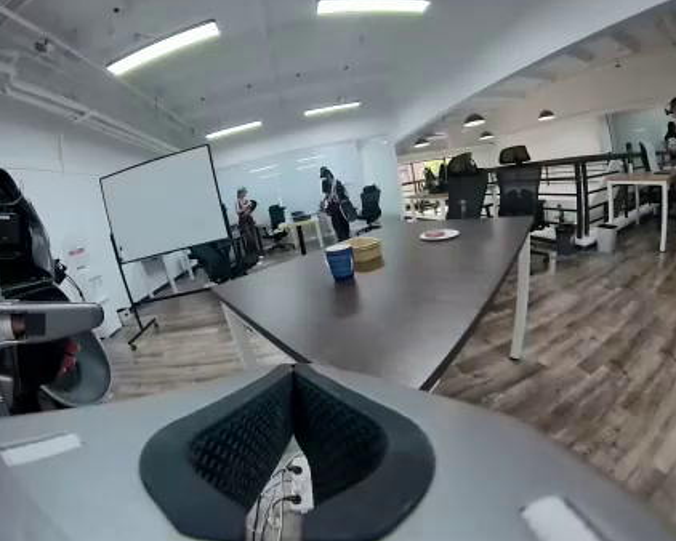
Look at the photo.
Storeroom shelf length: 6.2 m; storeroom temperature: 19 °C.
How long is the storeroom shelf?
The storeroom shelf is 6.2 m long.
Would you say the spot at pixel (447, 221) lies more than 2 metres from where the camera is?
No
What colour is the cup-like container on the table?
Blue
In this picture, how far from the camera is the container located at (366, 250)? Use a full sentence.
From the viewpoint of this photo, the container located at (366, 250) is 0.87 metres away.
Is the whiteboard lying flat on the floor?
No
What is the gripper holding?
Nothing
